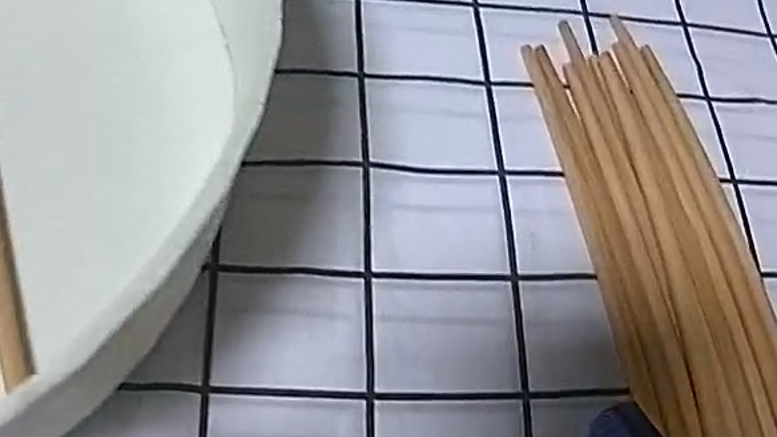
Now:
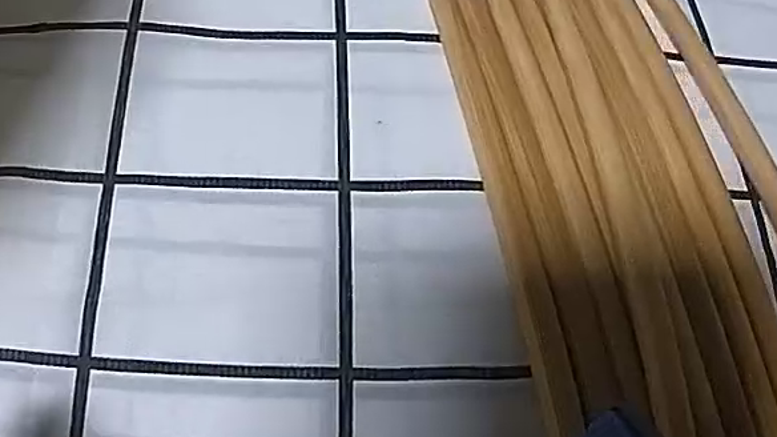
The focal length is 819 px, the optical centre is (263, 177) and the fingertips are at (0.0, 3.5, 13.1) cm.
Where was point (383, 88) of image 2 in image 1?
[531, 211]
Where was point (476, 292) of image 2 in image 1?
[591, 345]
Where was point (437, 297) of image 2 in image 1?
[569, 349]
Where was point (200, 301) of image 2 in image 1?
[421, 354]
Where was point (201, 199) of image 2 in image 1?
[418, 288]
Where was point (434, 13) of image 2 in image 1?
[558, 155]
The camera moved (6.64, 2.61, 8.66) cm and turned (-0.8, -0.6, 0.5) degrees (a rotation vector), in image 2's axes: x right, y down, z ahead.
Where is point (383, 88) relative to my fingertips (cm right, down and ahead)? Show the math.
Same point in image 1: (531, 211)
Lens distortion: too large to triangulate
Depth: about 17.5 cm
Right of the camera = (x - centre x) * depth / focal length = (383 - 263) * 17.5 / 819 = 2.6 cm
Down from the camera = (y - centre y) * depth / focal length = (88 - 177) * 17.5 / 819 = -1.9 cm
From the fingertips = (right, down, depth) - fingertips = (2.6, -1.9, 17.5) - (0.0, 3.5, 13.1) = (2.6, -5.4, 4.4) cm
Would the fingertips close on that exact spot? no
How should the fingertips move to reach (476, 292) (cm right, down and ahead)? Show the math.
Same point in image 1: (591, 345)
Lens distortion: too large to triangulate
Depth: about 15.1 cm
Right of the camera: about 4.1 cm
Down from the camera: about 2.2 cm
From the fingertips = (right, down, depth) - fingertips = (4.1, 2.2, 15.1) - (0.0, 3.5, 13.1) = (4.1, -1.3, 2.0) cm
Would the fingertips close on that exact spot? no
